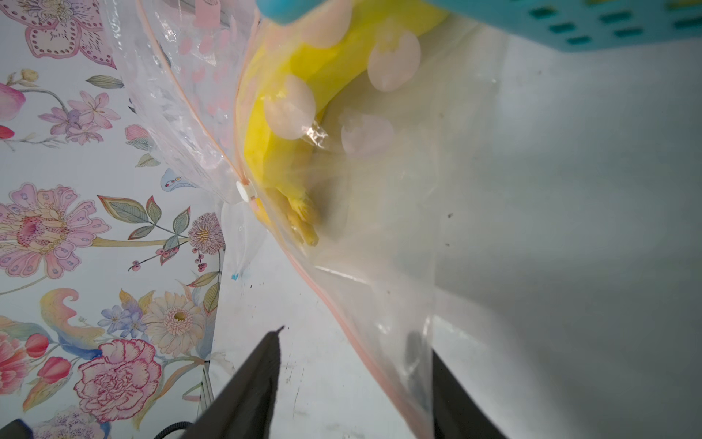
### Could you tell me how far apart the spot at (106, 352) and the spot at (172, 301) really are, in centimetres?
12.9

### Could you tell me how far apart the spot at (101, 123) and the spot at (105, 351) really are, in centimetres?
40.9

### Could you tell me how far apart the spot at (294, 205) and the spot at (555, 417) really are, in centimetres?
15.7

